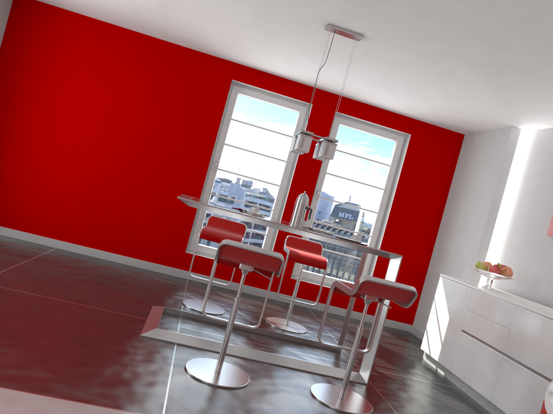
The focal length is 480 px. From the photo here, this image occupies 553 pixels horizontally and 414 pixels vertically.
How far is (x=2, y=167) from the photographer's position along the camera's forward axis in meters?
5.28

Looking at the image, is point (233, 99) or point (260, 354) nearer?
point (260, 354)

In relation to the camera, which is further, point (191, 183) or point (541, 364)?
point (191, 183)

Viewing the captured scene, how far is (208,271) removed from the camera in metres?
5.67

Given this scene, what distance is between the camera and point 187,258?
563cm

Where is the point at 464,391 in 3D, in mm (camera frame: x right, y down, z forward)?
(1596, 1569, 4074)

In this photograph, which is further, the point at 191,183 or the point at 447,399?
the point at 191,183

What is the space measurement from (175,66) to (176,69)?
0.12 ft

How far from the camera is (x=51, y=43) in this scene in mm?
5296

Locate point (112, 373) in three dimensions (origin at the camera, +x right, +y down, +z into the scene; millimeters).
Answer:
(-896, 910, 2617)

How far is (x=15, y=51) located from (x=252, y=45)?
2656mm

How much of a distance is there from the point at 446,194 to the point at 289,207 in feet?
6.65

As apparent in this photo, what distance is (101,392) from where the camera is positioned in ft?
7.77

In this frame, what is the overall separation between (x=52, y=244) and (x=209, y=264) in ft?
5.80

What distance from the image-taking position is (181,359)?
3089 mm

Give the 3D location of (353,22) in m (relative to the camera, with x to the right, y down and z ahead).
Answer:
(0.58, -1.39, 3.61)

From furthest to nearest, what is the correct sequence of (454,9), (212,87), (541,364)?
(212,87)
(541,364)
(454,9)

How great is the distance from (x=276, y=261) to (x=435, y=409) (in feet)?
5.63

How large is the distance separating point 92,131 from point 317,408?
13.1 ft

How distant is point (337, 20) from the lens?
3.65 metres

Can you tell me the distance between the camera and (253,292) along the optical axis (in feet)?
18.8

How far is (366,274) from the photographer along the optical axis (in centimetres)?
608

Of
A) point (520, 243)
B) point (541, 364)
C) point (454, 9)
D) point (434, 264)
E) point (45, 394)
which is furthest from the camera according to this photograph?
point (434, 264)
